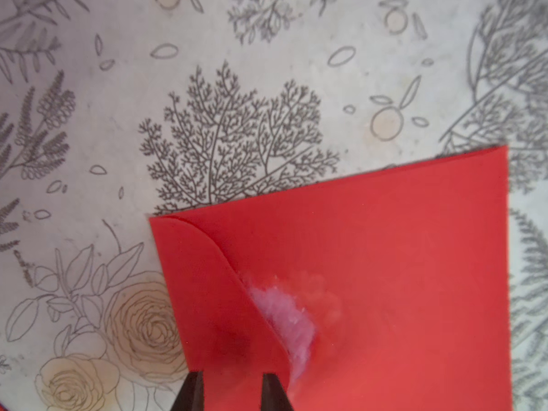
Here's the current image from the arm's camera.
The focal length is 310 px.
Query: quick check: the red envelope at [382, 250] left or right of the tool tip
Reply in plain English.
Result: The red envelope at [382, 250] is positioned to the gripper's right.
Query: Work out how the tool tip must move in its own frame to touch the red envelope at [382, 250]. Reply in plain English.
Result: In the tool frame, the offset from the fingertips to the red envelope at [382, 250] is 1.8 inches right, 1.3 inches up and 0.7 inches forward.
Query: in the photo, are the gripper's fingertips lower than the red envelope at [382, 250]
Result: Yes.
